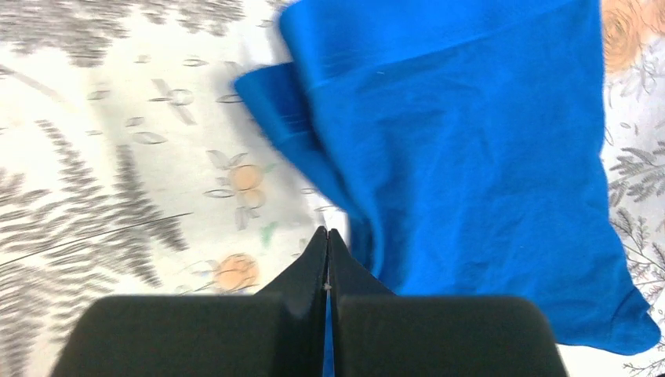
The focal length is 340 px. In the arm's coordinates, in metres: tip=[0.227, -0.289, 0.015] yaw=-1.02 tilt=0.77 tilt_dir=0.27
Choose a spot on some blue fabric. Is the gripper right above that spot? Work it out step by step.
Blue fabric: pixel (430, 107)
Spot straight below the gripper: (323, 228)
Error right in the picture ≈ 0.046 m
Error up in the picture ≈ 0.055 m
Picture right, in the arm's axes = (cos(yaw), sin(yaw)) = (cos(-1.02), sin(-1.02)) = (0.523, -0.852)
Picture up, in the arm's axes = (-sin(yaw), cos(yaw)) = (0.852, 0.523)
Move = error right * picture right + error up * picture up = 0.046 * (0.523, -0.852) + 0.055 * (0.852, 0.523) = (0.071, -0.010) m
Goal = tip + move = (0.227, -0.289) + (0.071, -0.010) = (0.298, -0.299) m
Distance to move = sqrt(0.071^2 + (-0.010)^2) = 0.072 m
Lined up (within 0.02 m)? 0.072 >= 0.02, so no
